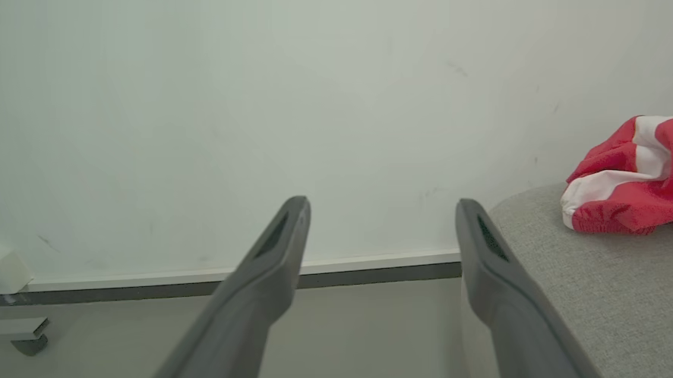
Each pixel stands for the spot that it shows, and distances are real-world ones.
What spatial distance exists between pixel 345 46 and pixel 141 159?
0.44 meters

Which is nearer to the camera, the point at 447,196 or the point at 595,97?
the point at 595,97

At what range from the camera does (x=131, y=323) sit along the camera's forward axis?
861 millimetres

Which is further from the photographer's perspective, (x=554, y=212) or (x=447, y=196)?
(x=447, y=196)

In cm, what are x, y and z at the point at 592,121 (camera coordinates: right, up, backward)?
(43.1, 11.6, -57.1)

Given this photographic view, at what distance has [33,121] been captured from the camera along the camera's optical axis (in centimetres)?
73.8

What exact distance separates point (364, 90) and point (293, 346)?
48.9cm

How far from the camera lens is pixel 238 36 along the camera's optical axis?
60.6 centimetres

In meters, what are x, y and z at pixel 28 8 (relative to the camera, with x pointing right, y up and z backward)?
(-0.497, 0.292, -0.640)

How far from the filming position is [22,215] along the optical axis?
0.85m

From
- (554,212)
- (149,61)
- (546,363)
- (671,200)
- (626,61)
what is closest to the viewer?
(546,363)

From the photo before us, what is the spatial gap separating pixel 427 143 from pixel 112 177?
0.61 meters

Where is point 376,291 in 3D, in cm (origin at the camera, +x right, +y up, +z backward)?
(8.4, -22.0, -78.6)

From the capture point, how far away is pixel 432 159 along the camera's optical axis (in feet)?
2.14

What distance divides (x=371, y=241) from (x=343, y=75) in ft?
1.10

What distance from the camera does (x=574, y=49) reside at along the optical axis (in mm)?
526

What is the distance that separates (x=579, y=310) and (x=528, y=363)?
9.84 inches

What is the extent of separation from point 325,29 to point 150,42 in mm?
287

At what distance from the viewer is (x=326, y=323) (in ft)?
2.44

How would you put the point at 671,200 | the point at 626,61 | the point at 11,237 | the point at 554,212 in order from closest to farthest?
the point at 671,200 < the point at 554,212 < the point at 626,61 < the point at 11,237

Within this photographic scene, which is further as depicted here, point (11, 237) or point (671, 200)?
point (11, 237)

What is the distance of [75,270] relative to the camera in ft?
2.98

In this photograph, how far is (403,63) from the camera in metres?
0.58
